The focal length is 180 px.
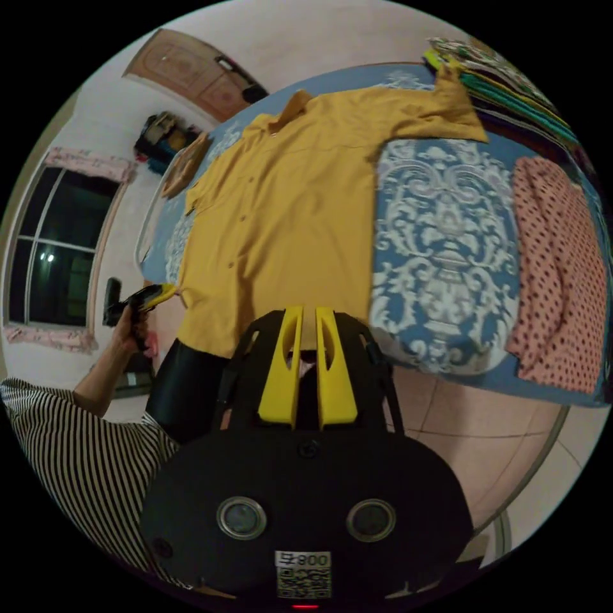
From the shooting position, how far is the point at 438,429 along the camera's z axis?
0.72 m

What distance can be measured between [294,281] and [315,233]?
0.11m

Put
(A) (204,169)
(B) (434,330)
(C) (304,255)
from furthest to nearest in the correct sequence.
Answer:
(A) (204,169) > (C) (304,255) > (B) (434,330)

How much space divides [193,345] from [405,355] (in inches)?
18.69

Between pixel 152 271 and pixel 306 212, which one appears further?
pixel 152 271

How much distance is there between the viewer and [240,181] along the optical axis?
1.747 feet

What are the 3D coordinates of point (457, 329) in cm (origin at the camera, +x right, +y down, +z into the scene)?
(24.0, 2.9, 22.9)

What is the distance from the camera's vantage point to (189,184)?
854mm

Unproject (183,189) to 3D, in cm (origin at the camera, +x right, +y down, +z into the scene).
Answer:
(-87.4, -85.1, 89.4)

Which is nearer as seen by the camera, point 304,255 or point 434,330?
point 434,330

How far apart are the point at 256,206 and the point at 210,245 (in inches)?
8.86

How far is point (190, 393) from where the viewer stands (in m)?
0.38

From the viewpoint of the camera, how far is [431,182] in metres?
0.26

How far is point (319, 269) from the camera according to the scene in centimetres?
34.6

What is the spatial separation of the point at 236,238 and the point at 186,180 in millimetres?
945

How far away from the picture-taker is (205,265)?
0.55m

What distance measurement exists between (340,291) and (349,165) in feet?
0.99

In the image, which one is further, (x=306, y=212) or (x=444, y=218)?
(x=306, y=212)

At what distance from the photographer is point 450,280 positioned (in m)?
0.24

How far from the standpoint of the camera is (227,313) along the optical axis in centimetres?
40.8

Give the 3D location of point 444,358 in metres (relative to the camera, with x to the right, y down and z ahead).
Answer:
(0.226, 0.078, 0.241)

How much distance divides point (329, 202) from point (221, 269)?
1.198 ft

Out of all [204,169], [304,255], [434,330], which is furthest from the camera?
[204,169]
